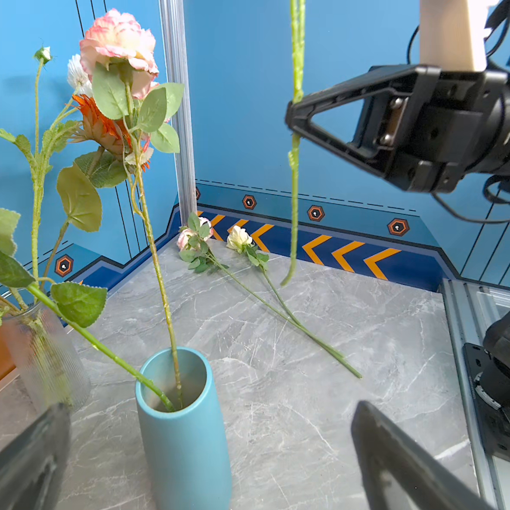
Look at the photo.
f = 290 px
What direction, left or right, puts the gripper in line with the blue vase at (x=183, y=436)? left
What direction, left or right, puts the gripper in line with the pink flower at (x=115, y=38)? left
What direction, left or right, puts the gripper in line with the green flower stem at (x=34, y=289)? left
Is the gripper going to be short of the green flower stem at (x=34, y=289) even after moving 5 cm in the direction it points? yes
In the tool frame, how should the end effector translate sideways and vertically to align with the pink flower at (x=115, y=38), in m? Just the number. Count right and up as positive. -0.08, 0.13
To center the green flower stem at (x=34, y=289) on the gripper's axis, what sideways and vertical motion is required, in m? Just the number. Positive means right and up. -0.12, -0.03
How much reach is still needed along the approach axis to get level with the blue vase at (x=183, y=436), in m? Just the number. 0.10
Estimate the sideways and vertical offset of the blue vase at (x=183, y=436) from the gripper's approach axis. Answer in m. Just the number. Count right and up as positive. -0.02, -0.16
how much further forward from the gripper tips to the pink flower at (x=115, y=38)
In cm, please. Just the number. 26
